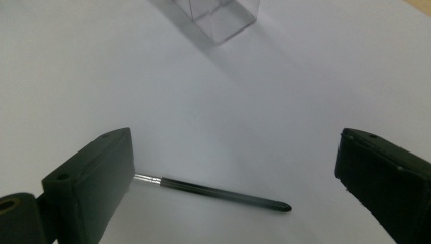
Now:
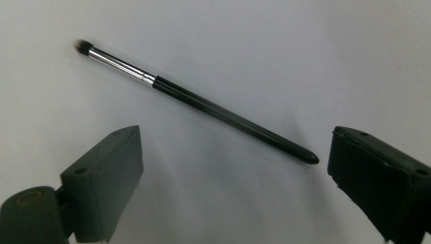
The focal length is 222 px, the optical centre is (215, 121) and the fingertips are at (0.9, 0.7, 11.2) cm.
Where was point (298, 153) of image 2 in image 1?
[273, 205]
